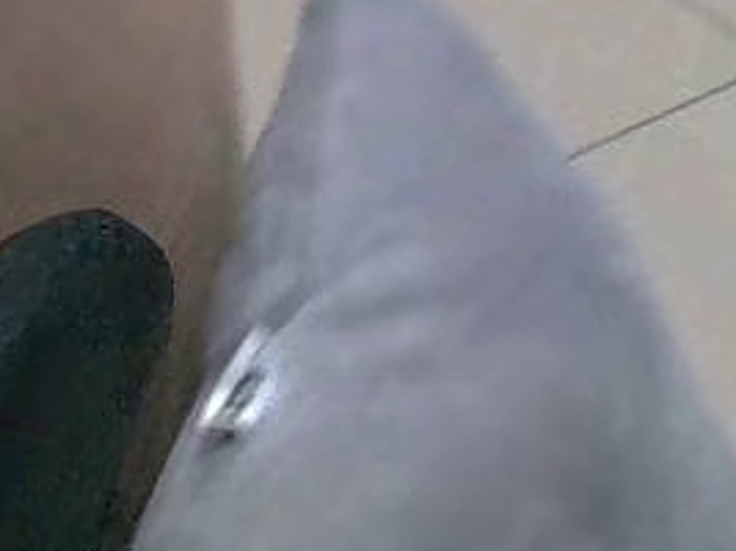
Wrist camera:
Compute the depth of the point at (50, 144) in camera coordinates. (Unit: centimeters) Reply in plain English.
From the viewpoint of this photo, the point at (50, 144) is 25.8 cm away.
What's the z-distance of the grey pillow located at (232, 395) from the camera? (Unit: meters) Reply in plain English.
The grey pillow located at (232, 395) has a depth from the camera of 0.229 m.
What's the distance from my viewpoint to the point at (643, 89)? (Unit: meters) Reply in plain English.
The camera is separated from the point at (643, 89) by 0.891 m.
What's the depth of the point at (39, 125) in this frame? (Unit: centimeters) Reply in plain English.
From the viewpoint of this photo, the point at (39, 125) is 25.9 cm away.
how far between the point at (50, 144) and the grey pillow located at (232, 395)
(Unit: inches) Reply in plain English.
A string stretched from the point at (50, 144) to the grey pillow located at (232, 395) would measure 3.0 in.
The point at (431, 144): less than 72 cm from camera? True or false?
True.
